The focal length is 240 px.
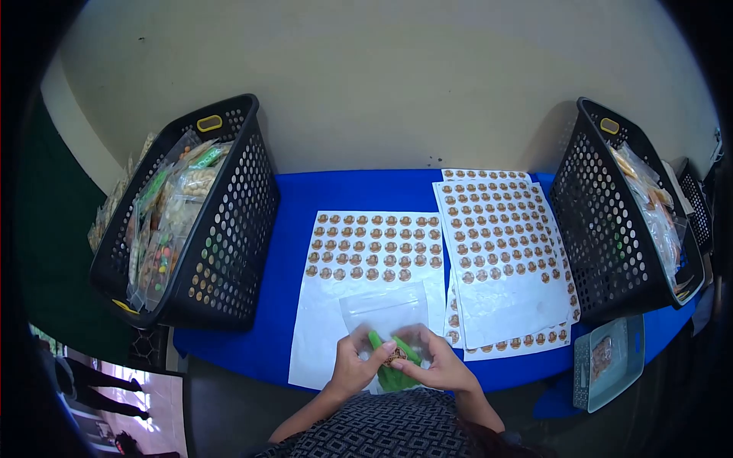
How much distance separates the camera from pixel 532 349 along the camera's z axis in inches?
16.06

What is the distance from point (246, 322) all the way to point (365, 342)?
1.198 ft

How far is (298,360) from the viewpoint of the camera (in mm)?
450

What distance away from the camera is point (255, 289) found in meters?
0.510

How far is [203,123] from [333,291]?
0.611 meters

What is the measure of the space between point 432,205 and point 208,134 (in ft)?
2.301

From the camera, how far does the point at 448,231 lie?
0.593m

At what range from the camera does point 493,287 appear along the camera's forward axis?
0.500 m

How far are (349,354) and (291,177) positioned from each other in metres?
0.640

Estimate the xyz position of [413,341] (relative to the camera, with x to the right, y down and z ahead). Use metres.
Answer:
(0.050, 0.147, 0.259)

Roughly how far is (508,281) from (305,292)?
0.509 m

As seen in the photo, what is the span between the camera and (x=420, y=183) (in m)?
0.695

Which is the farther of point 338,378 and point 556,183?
point 556,183

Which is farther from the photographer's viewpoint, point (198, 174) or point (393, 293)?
point (198, 174)

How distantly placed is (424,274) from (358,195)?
0.304 meters

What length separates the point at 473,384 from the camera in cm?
22.9

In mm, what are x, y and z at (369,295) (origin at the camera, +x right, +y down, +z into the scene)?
(-3, 82, 254)

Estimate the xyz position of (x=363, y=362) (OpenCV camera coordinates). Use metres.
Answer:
(-0.010, 0.167, 0.243)

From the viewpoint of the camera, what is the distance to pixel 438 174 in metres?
0.707

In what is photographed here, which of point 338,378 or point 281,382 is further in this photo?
point 281,382

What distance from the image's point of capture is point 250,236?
0.466m

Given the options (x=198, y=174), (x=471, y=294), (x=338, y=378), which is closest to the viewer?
(x=338, y=378)

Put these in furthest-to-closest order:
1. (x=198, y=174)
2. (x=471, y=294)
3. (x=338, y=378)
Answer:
(x=471, y=294)
(x=198, y=174)
(x=338, y=378)
